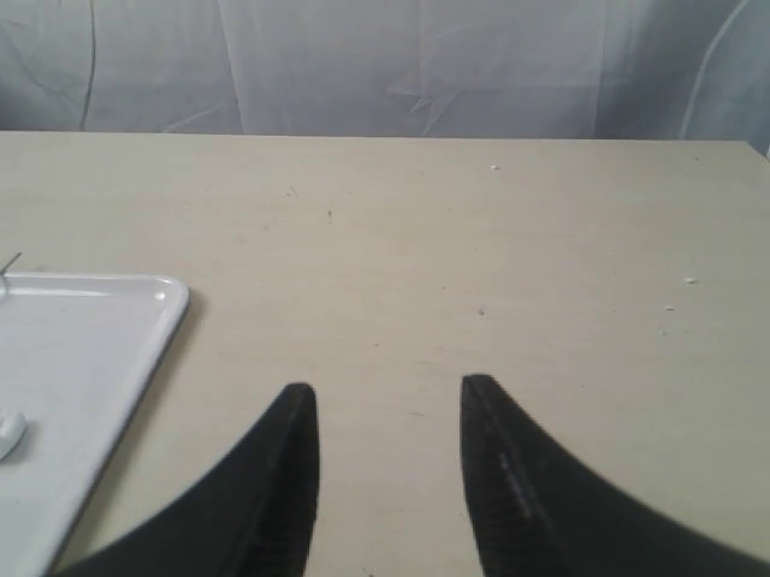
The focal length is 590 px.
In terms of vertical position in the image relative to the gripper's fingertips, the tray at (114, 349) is further up.
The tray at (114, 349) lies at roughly 38 cm from the camera.
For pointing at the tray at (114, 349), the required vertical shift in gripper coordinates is down.
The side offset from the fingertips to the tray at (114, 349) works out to 17 cm to the left.
